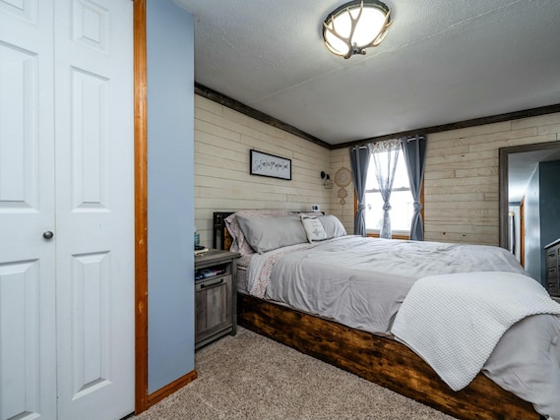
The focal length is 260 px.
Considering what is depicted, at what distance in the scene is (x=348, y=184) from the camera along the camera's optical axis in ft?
16.2

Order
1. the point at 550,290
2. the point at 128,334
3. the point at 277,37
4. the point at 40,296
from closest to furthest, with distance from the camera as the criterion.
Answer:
the point at 40,296
the point at 128,334
the point at 277,37
the point at 550,290

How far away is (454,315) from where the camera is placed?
137cm

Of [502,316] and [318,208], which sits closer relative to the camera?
[502,316]

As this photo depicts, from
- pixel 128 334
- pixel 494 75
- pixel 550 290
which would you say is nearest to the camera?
pixel 128 334

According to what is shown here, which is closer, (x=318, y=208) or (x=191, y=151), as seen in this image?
(x=191, y=151)

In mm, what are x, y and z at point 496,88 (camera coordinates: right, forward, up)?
(2354, 2811, 1327)

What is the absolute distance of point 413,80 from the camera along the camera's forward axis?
266 centimetres

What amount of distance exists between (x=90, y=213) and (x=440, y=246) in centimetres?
319

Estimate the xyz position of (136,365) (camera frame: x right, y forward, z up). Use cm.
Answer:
(-79, 139, -85)

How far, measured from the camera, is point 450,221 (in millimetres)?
3958

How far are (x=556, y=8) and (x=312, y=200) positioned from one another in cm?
339

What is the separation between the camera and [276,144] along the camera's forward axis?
3812 millimetres

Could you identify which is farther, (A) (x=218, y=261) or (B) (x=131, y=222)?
(A) (x=218, y=261)

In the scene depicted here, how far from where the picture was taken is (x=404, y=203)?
446cm

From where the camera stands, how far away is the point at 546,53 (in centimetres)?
221

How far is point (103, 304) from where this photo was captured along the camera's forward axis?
1290mm

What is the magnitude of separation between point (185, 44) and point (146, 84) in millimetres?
469

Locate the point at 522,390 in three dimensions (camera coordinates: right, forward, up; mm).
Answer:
(1099, 1176, -822)

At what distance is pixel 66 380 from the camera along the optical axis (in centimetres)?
118

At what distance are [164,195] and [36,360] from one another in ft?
3.07

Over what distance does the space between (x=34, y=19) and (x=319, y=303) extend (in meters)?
2.23

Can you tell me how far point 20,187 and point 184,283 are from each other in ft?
3.09
